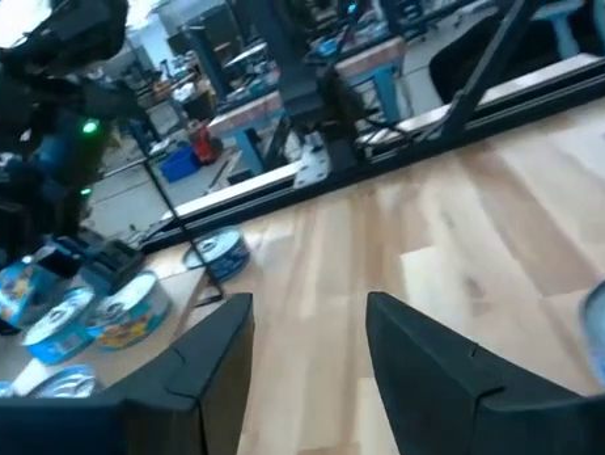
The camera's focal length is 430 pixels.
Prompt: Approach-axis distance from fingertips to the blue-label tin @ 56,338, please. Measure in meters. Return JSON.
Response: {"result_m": 0.262}

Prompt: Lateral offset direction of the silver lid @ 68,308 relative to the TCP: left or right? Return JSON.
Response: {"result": "left"}

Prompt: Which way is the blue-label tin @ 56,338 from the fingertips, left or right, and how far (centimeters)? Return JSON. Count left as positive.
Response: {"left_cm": 22.8}

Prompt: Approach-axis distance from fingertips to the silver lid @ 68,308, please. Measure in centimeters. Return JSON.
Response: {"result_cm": 29.5}

